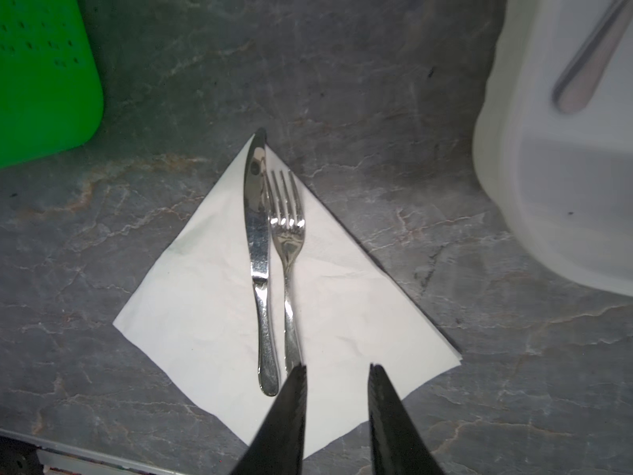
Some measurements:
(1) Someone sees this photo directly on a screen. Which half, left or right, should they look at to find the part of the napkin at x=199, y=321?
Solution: left
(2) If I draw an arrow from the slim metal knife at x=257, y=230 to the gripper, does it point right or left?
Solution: right
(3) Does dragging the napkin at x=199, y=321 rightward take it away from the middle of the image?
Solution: no
